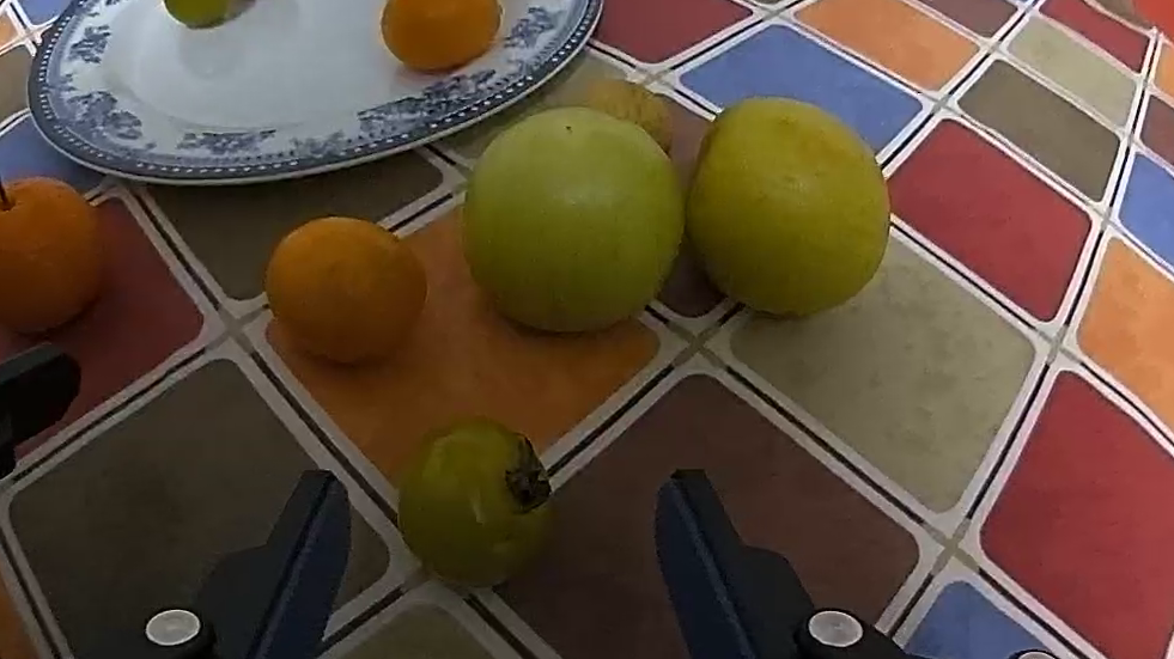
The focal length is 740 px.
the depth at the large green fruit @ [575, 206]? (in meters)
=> 0.146m
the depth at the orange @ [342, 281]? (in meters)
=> 0.148m
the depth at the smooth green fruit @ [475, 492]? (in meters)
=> 0.120m
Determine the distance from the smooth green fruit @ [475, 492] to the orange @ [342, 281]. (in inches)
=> 2.1in
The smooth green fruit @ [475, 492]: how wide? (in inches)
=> 1.1in
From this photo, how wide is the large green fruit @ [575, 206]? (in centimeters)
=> 4.6cm
